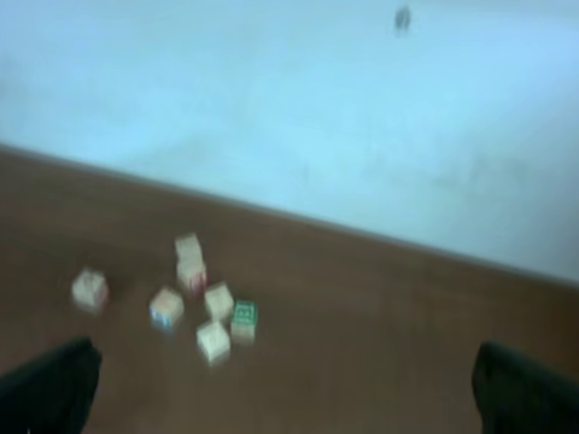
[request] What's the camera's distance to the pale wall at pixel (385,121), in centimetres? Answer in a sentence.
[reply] From where the picture was taken, the pale wall at pixel (385,121) is about 51 centimetres away.
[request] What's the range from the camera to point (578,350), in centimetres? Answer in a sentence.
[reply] The distance from the camera to point (578,350) is 55 centimetres.
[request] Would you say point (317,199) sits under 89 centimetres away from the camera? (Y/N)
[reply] Y
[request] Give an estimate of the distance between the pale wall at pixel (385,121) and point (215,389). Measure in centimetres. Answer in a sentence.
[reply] Going straight from the pale wall at pixel (385,121) to point (215,389) covers 39 centimetres.
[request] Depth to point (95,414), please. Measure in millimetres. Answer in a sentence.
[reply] Seen from the camera, point (95,414) lies at a depth of 428 millimetres.
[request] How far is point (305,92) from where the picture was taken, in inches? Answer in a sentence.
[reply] The depth of point (305,92) is 20 inches.
